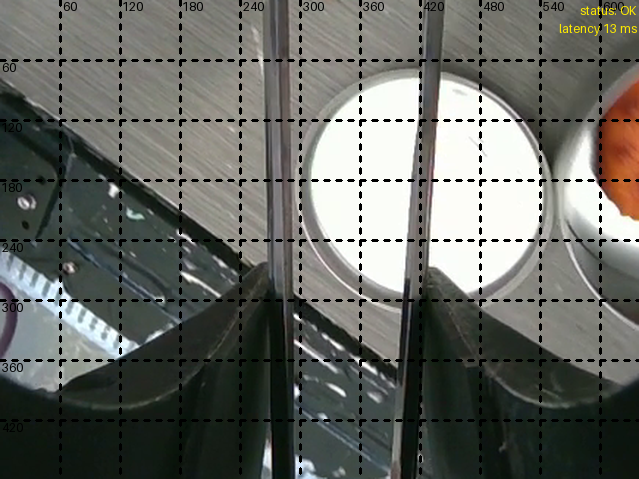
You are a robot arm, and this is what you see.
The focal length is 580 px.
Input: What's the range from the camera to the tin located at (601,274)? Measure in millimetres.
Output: ~290 mm
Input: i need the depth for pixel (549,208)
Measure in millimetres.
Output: ~292 mm
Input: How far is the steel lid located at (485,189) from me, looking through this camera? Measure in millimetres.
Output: ~304 mm
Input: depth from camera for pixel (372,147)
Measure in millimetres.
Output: ~315 mm
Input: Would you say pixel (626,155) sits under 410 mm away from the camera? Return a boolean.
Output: true
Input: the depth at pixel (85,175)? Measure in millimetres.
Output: ~388 mm
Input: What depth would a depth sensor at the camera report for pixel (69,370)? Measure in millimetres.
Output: ~463 mm
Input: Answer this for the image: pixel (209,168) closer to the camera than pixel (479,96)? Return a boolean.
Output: false
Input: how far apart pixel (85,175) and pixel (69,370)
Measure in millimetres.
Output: ~166 mm
